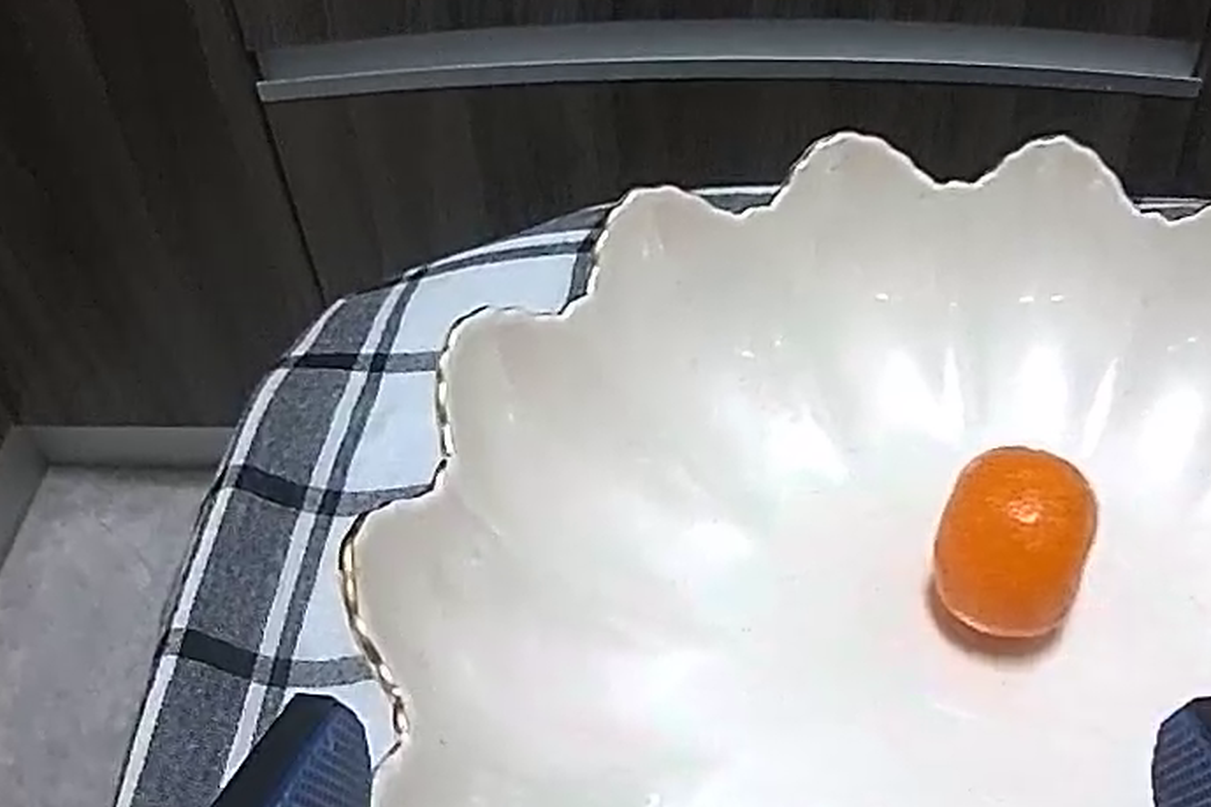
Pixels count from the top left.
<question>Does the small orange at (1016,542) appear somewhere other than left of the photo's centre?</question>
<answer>yes</answer>
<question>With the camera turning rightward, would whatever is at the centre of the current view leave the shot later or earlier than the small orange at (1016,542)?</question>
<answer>earlier</answer>
